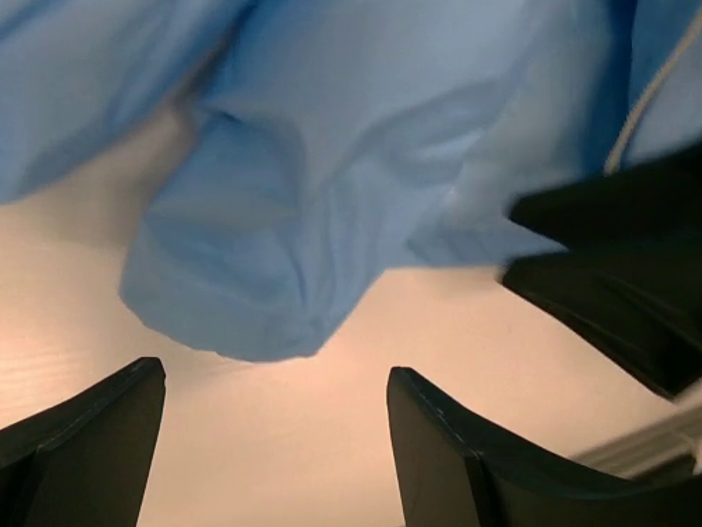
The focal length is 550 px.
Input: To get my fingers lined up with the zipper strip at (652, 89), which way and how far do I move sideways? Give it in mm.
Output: right: 209
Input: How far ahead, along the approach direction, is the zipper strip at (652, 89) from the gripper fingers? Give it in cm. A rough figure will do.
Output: 22
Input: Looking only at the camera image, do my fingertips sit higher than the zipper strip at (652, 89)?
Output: no
